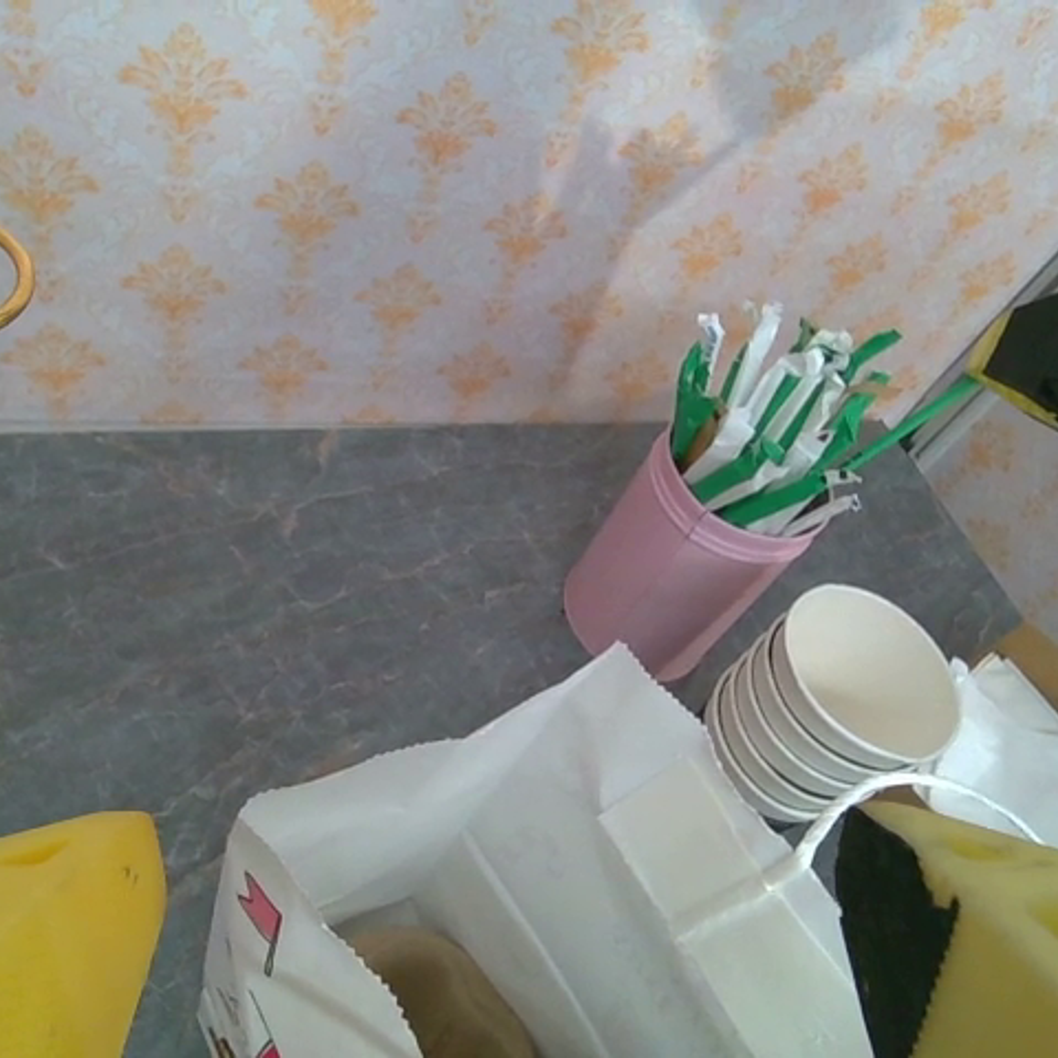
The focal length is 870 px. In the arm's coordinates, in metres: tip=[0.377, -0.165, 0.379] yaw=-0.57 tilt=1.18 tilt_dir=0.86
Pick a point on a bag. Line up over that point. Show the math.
Bag: at (578, 843)
Spot straight below the gripper: (307, 1049)
Offset right in the picture ≈ 0.090 m
Offset up in the picture ≈ 0.074 m
Picture right, in the arm's axes = (cos(yaw), sin(yaw)) = (cos(-0.57), sin(-0.57)) = (0.842, -0.540)
Picture up, in the arm's axes = (-sin(yaw), cos(yaw)) = (0.540, 0.842)
Move = offset right × picture right + offset up × picture up = 0.090 × (0.842, -0.540) + 0.074 × (0.540, 0.842) = (0.116, 0.014) m
Goal = tip + move = (0.377, -0.165) + (0.116, 0.014) = (0.493, -0.151) m
Length of the move = √(0.116² + 0.014²) = 0.117 m
Lined up already (within 0.02 m)? 0.117 ≥ 0.02, so no
